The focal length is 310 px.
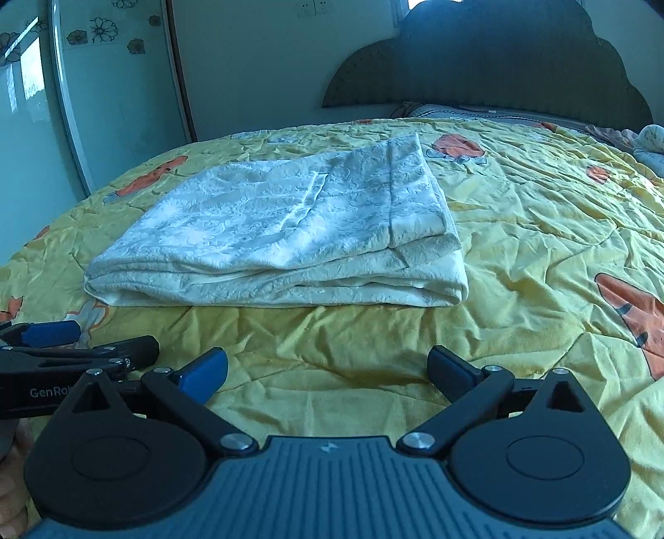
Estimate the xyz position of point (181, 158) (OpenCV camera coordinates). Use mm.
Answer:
(-327, -268, 599)

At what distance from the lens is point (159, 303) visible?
198 millimetres

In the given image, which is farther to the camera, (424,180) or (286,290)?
(424,180)

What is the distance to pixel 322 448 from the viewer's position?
55mm

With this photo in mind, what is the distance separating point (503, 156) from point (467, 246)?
12.42 inches

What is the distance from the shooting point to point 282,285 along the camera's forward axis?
6.97 inches

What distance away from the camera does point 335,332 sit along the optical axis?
169 mm

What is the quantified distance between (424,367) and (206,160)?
1.924ft

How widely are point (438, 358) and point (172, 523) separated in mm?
117

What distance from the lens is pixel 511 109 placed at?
1.167 m

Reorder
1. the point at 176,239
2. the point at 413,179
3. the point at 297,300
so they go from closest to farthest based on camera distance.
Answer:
the point at 297,300
the point at 176,239
the point at 413,179

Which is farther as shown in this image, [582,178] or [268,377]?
[582,178]

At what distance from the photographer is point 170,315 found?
0.195 metres

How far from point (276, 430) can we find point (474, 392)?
0.080 meters

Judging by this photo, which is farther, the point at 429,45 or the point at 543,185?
the point at 429,45

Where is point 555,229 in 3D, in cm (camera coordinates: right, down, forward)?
(20.5, -4.4, 22.4)

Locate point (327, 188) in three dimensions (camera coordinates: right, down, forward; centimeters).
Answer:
(-0.1, -8.3, 27.7)

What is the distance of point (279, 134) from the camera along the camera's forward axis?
687 mm

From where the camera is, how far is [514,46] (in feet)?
3.164

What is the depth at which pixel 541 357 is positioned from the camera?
0.132 metres

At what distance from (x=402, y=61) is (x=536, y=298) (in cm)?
141.5

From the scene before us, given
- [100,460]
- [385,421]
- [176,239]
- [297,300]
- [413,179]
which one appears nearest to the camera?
[100,460]

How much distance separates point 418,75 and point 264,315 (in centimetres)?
144.2
